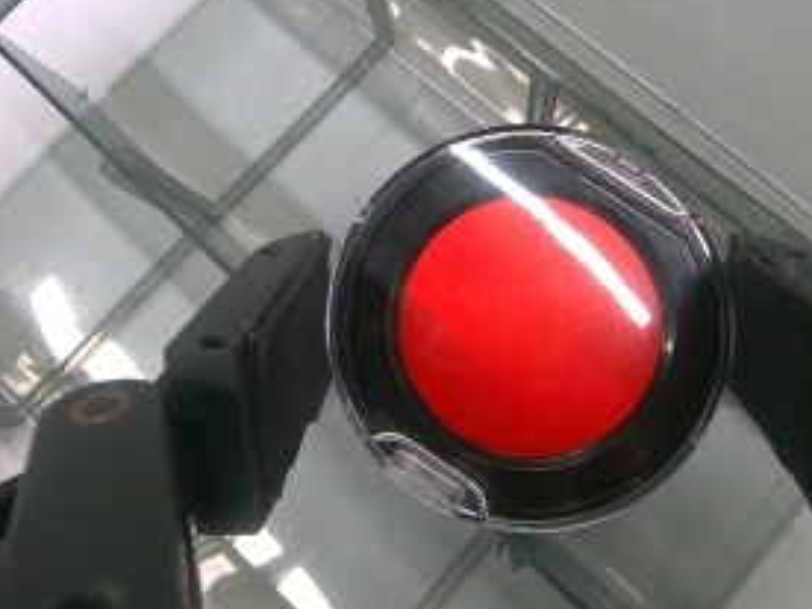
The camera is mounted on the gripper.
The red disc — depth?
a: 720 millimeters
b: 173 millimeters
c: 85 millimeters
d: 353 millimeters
c
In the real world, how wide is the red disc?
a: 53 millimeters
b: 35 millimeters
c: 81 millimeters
b
